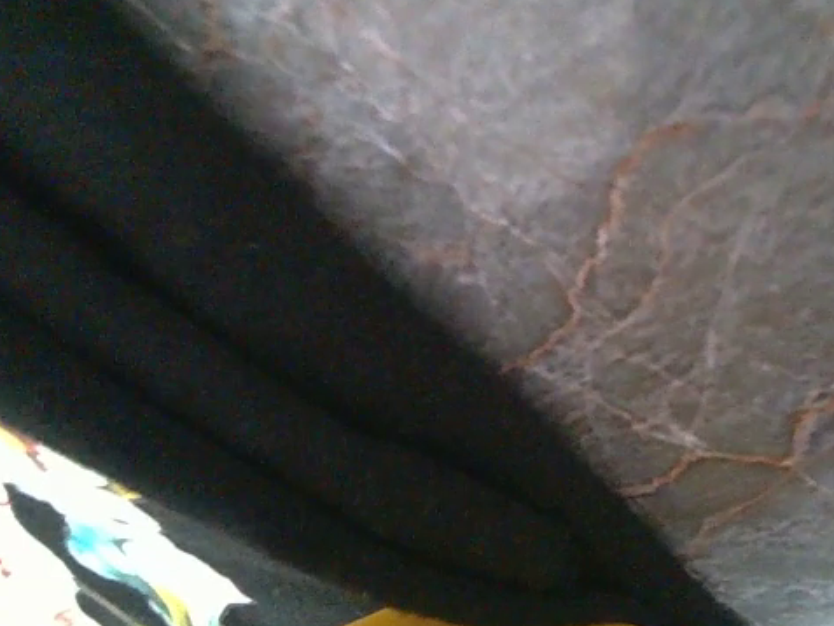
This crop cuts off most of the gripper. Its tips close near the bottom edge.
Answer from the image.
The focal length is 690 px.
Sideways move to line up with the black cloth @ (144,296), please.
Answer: Close to 3.7 centimetres to the left.
